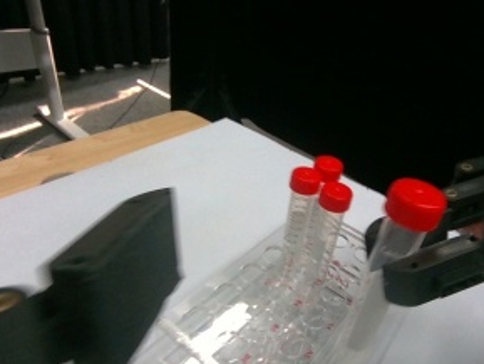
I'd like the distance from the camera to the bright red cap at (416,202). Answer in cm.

about 13.0 centimetres

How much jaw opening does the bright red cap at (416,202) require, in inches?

about 0.8 inches

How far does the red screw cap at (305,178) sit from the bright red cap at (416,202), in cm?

about 11.3 centimetres

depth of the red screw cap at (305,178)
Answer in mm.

about 236 millimetres

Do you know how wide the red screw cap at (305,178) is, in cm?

about 1.8 centimetres

